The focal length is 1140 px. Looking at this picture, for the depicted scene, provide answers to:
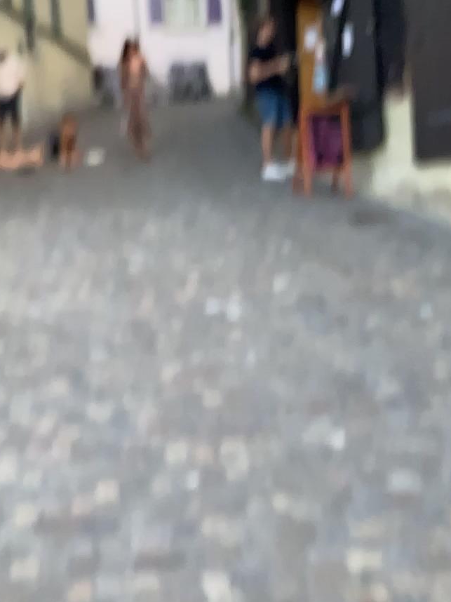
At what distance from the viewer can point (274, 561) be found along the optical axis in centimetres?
326

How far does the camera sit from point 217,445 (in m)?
4.33

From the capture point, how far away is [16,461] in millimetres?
4234

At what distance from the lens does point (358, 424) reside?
4.51m

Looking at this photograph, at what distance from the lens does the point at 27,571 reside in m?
3.25

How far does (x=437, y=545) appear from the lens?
330 cm
